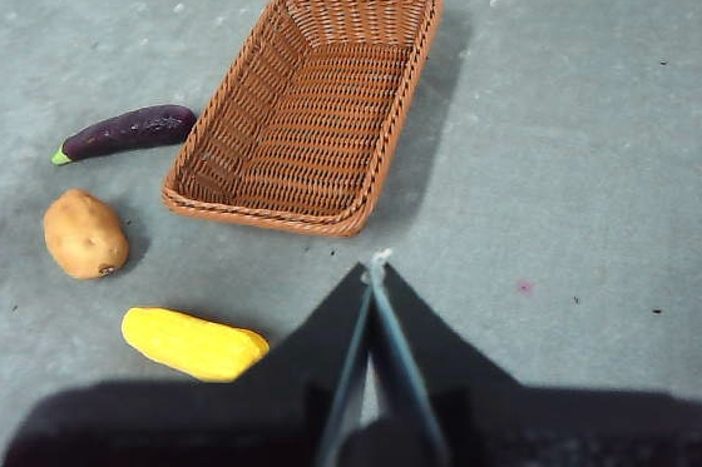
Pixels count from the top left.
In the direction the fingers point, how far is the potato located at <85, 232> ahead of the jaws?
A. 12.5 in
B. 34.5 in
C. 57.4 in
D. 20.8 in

A

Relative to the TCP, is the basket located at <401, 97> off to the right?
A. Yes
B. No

A

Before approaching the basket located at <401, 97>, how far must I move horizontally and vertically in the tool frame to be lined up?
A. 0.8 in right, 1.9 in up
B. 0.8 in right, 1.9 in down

B

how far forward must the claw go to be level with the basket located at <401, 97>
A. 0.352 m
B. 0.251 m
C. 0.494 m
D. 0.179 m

A

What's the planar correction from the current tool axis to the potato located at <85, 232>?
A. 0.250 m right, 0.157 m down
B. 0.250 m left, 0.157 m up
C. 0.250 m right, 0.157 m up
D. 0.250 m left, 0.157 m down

D

